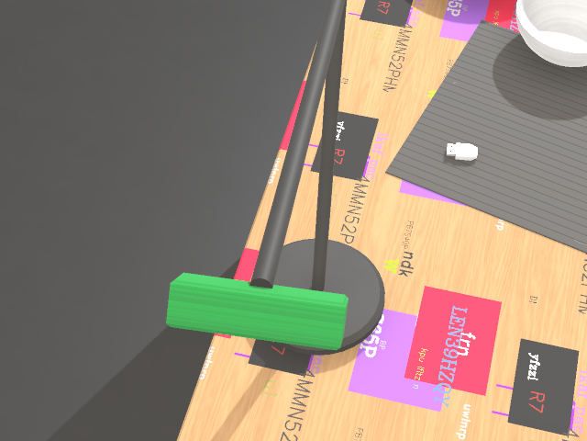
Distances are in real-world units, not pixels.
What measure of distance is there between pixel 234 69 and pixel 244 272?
1.159m

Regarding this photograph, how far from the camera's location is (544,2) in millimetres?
1299

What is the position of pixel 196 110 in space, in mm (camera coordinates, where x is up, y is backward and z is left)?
(202, -2137, 178)

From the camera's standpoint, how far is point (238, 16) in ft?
7.525

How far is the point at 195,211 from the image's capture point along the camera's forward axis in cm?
199.0

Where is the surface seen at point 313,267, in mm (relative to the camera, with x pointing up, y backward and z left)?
(-43, -1046, -18)

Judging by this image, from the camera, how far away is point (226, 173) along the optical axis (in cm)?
204.4

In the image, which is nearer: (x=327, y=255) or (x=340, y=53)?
(x=340, y=53)

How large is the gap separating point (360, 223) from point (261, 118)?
1018 mm

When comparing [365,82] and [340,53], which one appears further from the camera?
[365,82]

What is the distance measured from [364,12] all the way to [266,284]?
0.779m

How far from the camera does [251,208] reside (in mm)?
1996

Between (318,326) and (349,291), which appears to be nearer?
(318,326)

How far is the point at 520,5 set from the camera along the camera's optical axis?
1.270m

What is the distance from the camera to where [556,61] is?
4.053 ft

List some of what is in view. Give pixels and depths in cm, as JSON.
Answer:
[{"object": "plug", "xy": [462, 151], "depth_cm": 118.0}]

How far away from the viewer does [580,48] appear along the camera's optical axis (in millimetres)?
1280

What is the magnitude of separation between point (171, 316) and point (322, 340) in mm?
78
